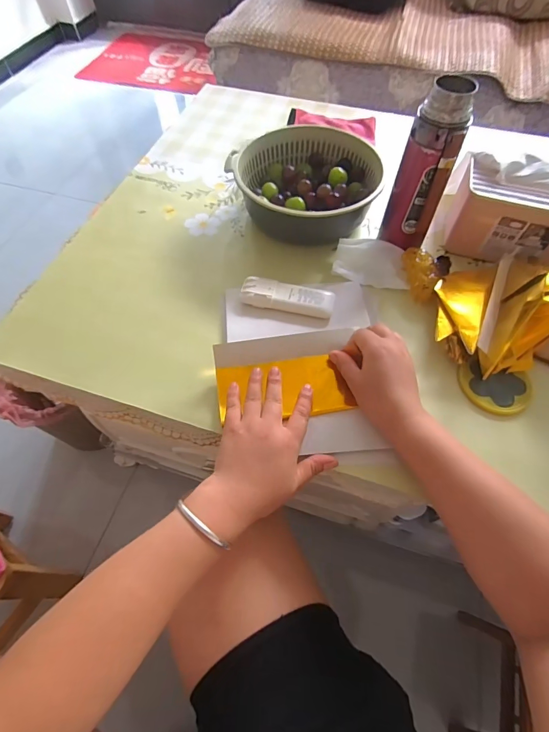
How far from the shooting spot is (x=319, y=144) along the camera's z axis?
640 mm

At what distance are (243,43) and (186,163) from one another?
77.7 cm

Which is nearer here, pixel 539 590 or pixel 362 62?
pixel 539 590

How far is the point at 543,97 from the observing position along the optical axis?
3.407 feet

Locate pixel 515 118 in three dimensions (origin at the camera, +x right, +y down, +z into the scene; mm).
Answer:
(683, -701, 1069)

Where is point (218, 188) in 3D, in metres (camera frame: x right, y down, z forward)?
(-0.098, -0.312, 0.664)

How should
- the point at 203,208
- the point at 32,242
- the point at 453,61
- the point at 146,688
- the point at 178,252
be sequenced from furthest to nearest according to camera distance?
the point at 32,242 → the point at 453,61 → the point at 146,688 → the point at 203,208 → the point at 178,252

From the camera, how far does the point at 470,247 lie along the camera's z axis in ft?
1.831

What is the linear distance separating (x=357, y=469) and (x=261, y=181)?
495 mm

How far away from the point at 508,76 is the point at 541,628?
1334 mm

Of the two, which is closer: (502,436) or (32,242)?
(502,436)

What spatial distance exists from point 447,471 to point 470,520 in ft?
0.143

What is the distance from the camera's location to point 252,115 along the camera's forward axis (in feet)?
2.684

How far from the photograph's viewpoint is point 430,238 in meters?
0.608

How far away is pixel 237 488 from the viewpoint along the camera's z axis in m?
0.353

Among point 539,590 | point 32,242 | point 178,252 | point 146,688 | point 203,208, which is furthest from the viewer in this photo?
point 32,242

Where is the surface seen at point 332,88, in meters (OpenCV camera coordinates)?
(0.175, -0.845, 1.150)

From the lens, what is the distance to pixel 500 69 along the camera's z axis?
104.7 cm

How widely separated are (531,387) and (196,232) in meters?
0.517

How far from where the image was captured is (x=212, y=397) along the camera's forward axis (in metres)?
0.447

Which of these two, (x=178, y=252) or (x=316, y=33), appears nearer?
(x=178, y=252)

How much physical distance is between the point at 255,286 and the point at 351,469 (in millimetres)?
265

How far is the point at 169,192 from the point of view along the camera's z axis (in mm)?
653
